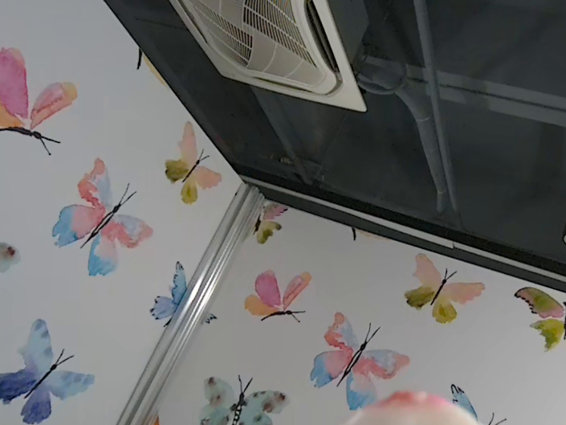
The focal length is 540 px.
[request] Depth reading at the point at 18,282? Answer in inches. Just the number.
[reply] 27.5
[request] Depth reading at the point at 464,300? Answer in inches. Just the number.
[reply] 30.0
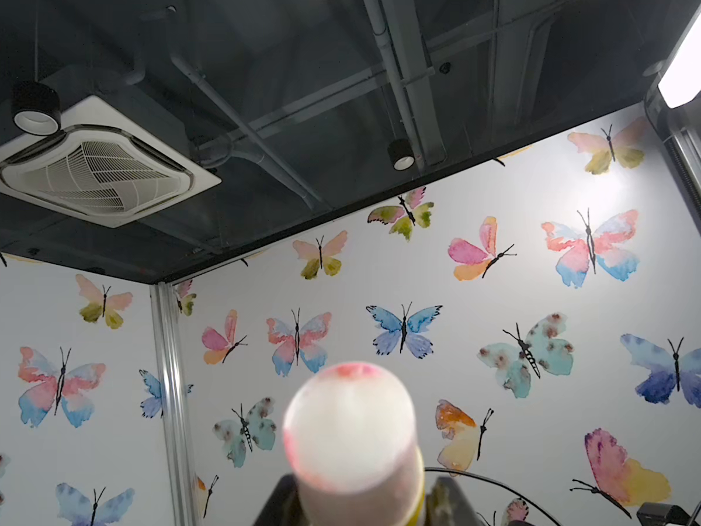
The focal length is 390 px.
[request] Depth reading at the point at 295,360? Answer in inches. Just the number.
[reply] 29.9
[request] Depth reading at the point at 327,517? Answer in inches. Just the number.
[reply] 2.5
